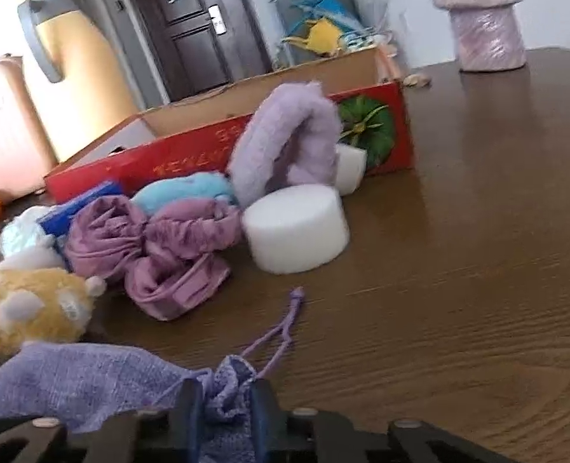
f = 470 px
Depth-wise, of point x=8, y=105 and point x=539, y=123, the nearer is point x=539, y=123.
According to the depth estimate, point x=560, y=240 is 22 centimetres from the camera.
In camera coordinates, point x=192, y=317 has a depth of 25 centimetres.
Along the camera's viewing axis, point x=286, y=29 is 291 centimetres out.
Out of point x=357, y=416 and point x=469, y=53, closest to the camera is point x=357, y=416.
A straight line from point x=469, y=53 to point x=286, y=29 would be 257 centimetres long.
